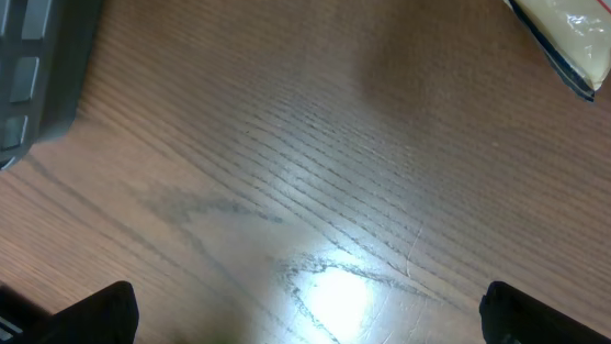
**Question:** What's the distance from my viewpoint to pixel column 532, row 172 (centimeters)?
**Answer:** 18.8 cm

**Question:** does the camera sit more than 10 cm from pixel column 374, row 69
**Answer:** Yes

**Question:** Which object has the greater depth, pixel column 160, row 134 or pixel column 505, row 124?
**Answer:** Pixel column 160, row 134

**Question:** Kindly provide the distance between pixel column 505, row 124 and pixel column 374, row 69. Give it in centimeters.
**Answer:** 7.4 cm

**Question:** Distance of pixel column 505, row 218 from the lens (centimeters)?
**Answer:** 19.8 cm

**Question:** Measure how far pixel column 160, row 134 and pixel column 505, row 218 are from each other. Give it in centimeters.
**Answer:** 22.0 cm

